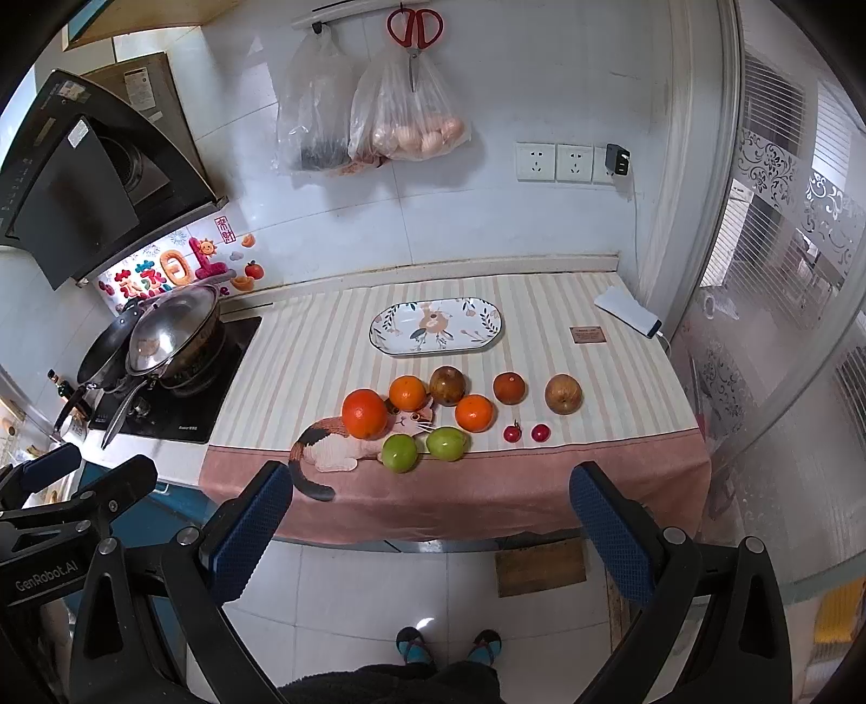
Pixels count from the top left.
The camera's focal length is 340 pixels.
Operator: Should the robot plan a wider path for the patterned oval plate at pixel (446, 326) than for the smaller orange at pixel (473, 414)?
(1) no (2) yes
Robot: (2)
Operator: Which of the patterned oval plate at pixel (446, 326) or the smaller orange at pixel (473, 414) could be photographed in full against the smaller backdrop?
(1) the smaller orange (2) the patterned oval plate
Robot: (1)
